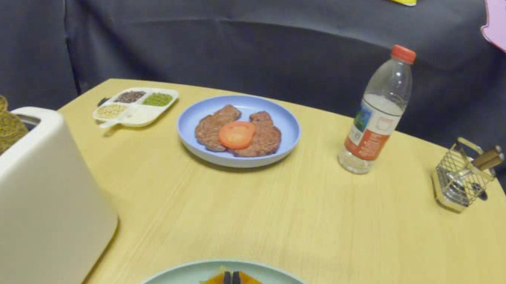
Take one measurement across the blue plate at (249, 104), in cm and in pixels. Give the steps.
True size: about 20.7 cm
Edge pixels: (178, 131), (300, 131)
Size in the image = 300 - 178 = 122 px
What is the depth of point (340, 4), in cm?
40.8
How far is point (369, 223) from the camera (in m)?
0.282
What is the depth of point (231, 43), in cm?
56.2
